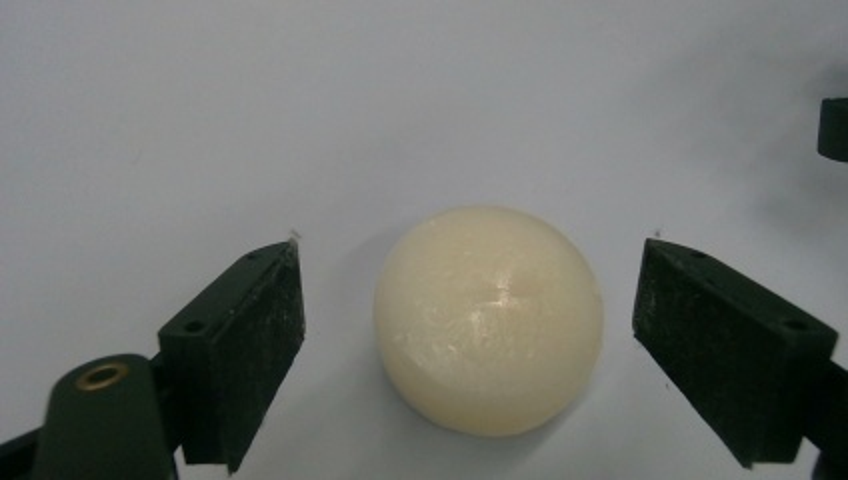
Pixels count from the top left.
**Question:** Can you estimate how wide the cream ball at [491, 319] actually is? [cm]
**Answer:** Approximately 6.4cm.

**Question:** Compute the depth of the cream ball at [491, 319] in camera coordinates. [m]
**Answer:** 0.116m.

